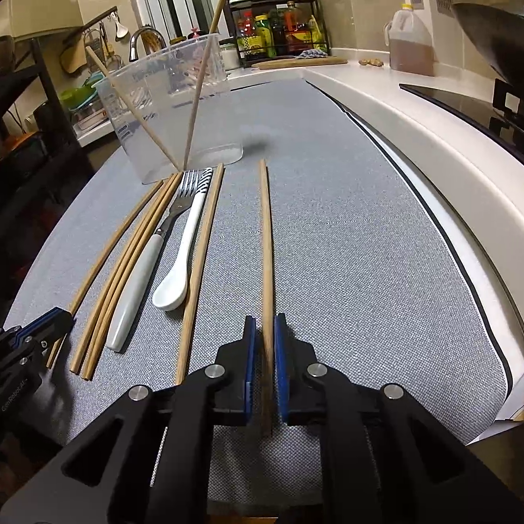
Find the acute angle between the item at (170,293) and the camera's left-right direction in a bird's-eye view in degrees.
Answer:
89°
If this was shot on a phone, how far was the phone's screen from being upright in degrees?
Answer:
49°
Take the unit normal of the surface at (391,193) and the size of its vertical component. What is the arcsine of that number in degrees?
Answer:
90°
